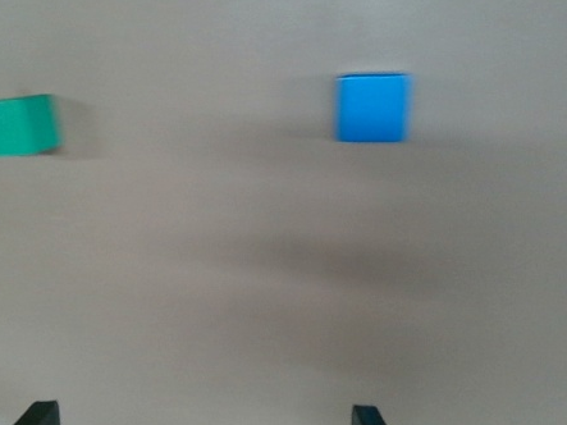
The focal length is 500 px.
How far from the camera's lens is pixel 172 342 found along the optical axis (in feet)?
1.737

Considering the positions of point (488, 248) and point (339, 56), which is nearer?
point (339, 56)

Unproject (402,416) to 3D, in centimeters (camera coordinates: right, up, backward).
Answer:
(12.3, -21.2, -51.4)

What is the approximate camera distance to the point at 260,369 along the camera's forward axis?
52.3 centimetres

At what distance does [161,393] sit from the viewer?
1.817ft

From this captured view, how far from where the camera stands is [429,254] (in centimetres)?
45.7

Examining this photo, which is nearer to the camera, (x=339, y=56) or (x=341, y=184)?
(x=339, y=56)

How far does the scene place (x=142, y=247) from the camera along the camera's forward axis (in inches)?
19.62

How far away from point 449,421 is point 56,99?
0.505m

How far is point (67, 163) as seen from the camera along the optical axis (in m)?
0.481

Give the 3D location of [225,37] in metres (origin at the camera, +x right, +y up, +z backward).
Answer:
(-0.050, 0.148, -0.424)

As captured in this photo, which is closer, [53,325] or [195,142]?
[195,142]

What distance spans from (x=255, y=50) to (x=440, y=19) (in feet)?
0.485

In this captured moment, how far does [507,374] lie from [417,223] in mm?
176

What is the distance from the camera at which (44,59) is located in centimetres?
45.2

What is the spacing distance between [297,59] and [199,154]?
122 millimetres

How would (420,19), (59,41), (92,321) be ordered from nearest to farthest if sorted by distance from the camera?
(420,19) < (59,41) < (92,321)

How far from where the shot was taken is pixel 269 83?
431 millimetres

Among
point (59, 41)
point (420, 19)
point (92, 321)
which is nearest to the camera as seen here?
point (420, 19)

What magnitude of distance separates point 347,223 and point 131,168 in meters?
0.213

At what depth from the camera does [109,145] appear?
46.9cm

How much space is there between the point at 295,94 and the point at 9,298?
401 millimetres

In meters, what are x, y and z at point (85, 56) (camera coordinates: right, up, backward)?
(-0.182, 0.143, -0.446)
